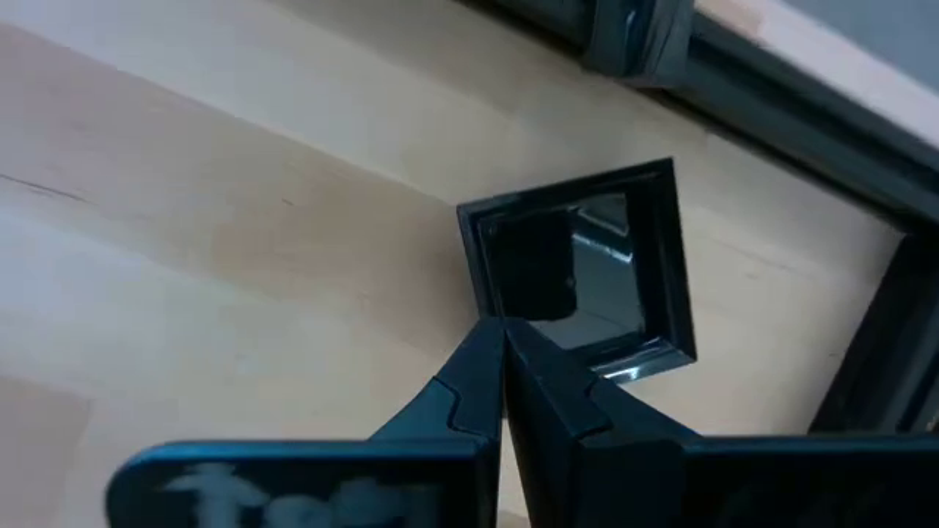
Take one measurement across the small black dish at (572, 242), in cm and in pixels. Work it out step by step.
Actual span ≈ 6.0 cm
Edges: (479, 307), (684, 261)
Span in the image = √((684 - 479)² + (307 - 261)²) = 210 px
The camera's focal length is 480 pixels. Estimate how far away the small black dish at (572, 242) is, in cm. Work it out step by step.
Distance = focal length × actual span / span in the image = 480 × 6.0 / 210 = 13.7 cm
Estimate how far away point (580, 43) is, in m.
0.123
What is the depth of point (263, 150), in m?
0.128
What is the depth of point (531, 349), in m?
0.086
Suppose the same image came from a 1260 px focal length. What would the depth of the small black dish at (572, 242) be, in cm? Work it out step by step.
Distance = focal length × actual span / span in the image = 1260 × 6.0 / 210 = 36.0 cm
